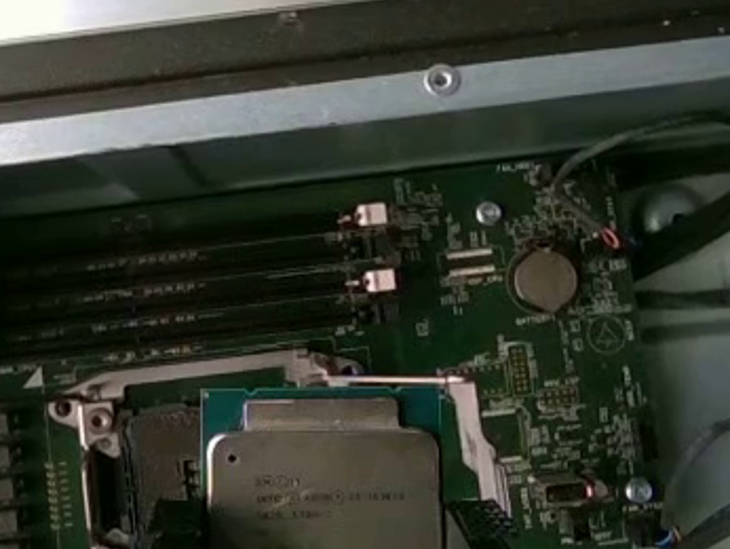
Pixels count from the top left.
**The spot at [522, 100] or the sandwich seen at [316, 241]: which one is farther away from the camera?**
I can't see the sandwich here.

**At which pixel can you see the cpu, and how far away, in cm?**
[323, 535], 15 cm

